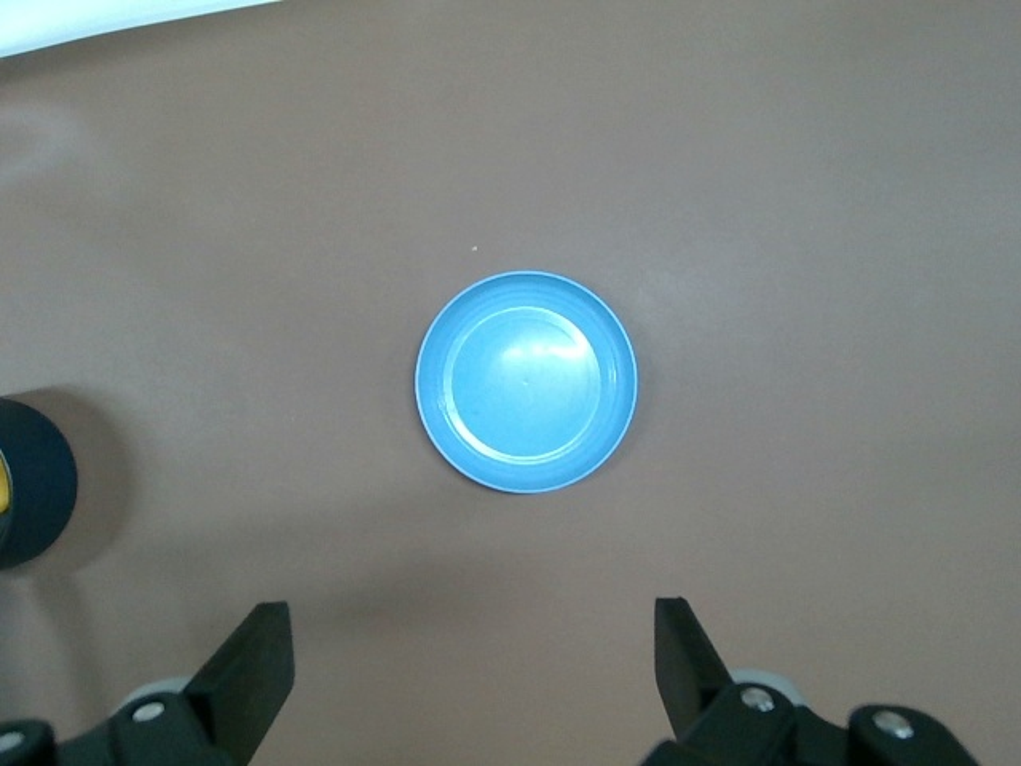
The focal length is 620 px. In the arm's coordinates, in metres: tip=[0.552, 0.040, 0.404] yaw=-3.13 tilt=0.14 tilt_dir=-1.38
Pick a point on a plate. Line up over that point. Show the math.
Plate: at (527, 382)
Where the gripper would land: (510, 461)
Error right in the image ≈ 0.016 m
Error up in the image ≈ 0.072 m
Image right, in the arm's axes = (cos(yaw), sin(yaw)) = (cos(-3.13), sin(-3.13)) = (-1.000, -0.012)
Image up, in the arm's axes = (-sin(yaw), cos(yaw)) = (0.012, -1.000)
Move = error right × image right + error up × image up = 0.016 × (-1.000, -0.012) + 0.072 × (0.012, -1.000) = (-0.015, -0.072) m
Goal = tip + move = (0.552, 0.040) + (-0.015, -0.072) = (0.537, -0.032) m
Distance to move = √((-0.015)² + (-0.072)²) = 0.074 m
Lined up before the move (within 0.02 m)? 0.074 ≥ 0.02, so no
